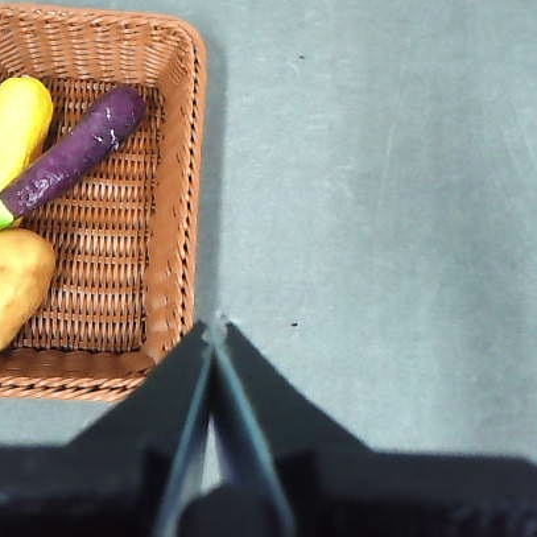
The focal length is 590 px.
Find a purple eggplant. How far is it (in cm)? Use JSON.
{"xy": [118, 111], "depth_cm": 45.2}
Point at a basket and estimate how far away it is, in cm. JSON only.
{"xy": [123, 232], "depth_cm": 47.1}
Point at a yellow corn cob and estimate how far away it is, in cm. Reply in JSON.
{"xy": [20, 115], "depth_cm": 44.3}
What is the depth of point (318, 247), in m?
0.495
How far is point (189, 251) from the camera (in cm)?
42.0
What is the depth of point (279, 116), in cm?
53.1
